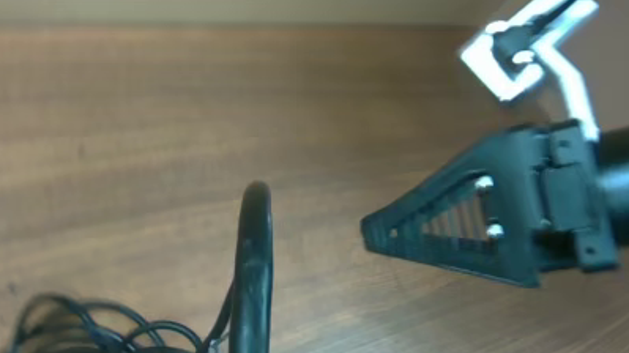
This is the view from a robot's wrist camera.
### Checking: how far is point <505, 37> from my camera right now? Roughly is fine. Tell me briefly.
Estimated at 271mm.

### Can you tell me whether point <437, 167> or point <574, 68> is closer to the camera? Tell me briefly.
Point <437, 167>, by the look of it.

### Compute the norm of the vector from point <612, 202> to point <437, 167>. Roughly is fine. Tell me briefly.
My estimate is 443mm.

### How much is the distance from point <574, 68> to point <569, 71>? Roughly is fine. Tell me briefly.
Estimated: 670mm.

### Distance from point <297, 248> to point <505, 37>? Roughly is fine. Tell me briefly.
Approximately 287mm.

### Identify whichever of point <383, 16> and point <569, 71> lies farther from the camera. Tell me briefly.
Point <383, 16> is further.

### How far does the camera sit from point <297, 248>? Roughly is fine. Tell me briefly.
497mm from the camera.

